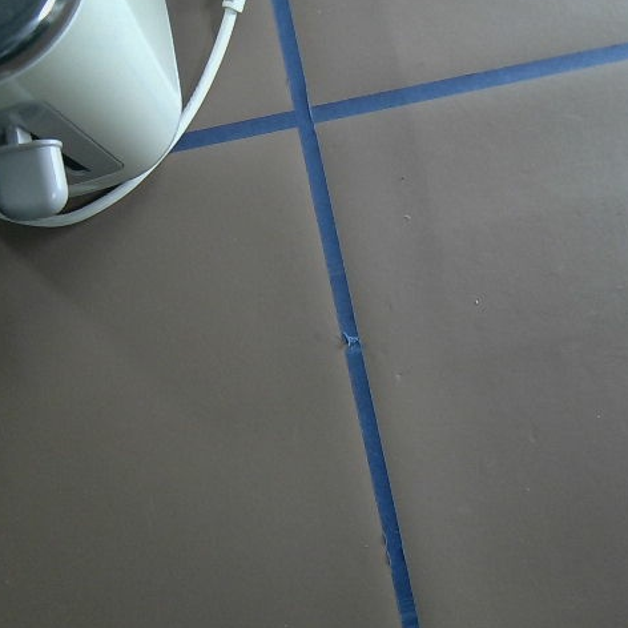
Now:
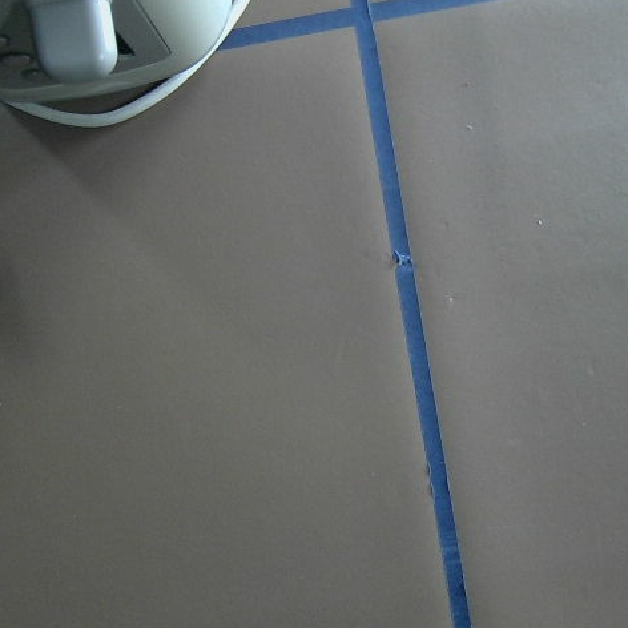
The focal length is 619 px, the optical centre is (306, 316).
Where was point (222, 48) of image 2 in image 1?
[175, 150]
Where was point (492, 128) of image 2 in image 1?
[429, 217]
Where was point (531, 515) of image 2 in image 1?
[483, 579]
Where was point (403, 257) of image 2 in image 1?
[352, 338]
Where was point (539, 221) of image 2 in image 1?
[476, 301]
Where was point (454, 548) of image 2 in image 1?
[412, 614]
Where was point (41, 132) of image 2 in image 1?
[6, 232]
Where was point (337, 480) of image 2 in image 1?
[297, 554]
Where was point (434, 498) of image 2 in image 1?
[390, 566]
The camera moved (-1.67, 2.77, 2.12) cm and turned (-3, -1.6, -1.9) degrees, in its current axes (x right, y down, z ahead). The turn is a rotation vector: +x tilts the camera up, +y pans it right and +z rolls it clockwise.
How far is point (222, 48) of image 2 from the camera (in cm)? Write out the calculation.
Same point in image 1: (175, 150)
Lens distortion: small
Corrected for the turn = (175, 150) rotated by (3, 1.6, 1.9) degrees = (197, 112)
Parallax in y = 112 - 48 = 64 px
Pixels from centre = 112 - 316 = -204 px
Depth = (focal length * move down - pixels from centre * move ahead) / parallax = (619 * 2.77 - (-204) * 2.12) / 64 = (1714.63 - (-432.48)) / 64 = 2147.11 / 64 = 33.5 cm
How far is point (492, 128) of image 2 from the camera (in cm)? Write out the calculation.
Same point in image 1: (429, 217)
Lens distortion: small
Corrected for the turn = (429, 217) rotated by (3, 1.6, 1.9) degrees = (452, 187)
Parallax in y = 187 - 128 = 59 px
Pixels from centre = 187 - 316 = -129 px
Depth = (focal length * move down - pixels from centre * move ahead) / parallax = (619 * 2.77 - (-129) * 2.12) / 59 = (1714.63 - (-273.48)) / 59 = 1988.11 / 59 = 33.7 cm
